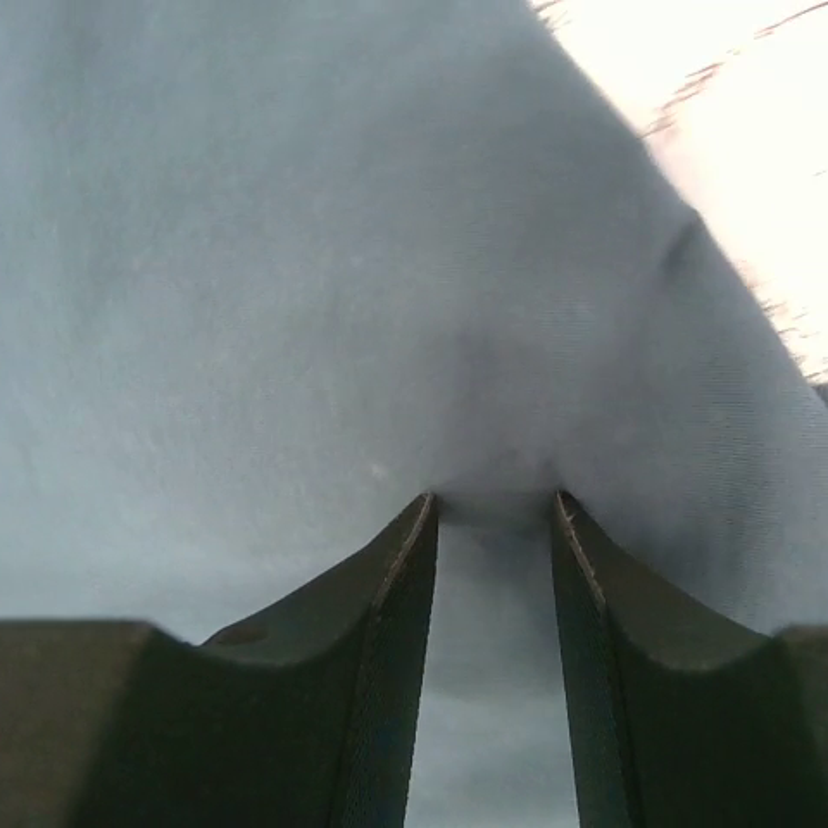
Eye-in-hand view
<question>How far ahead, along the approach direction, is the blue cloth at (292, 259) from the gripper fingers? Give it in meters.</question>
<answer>about 0.048 m</answer>
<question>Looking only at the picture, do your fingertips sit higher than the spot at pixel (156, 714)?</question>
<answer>yes</answer>
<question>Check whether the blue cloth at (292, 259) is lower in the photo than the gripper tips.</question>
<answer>no</answer>
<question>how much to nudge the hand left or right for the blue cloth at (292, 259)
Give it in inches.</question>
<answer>1.8 in to the left</answer>
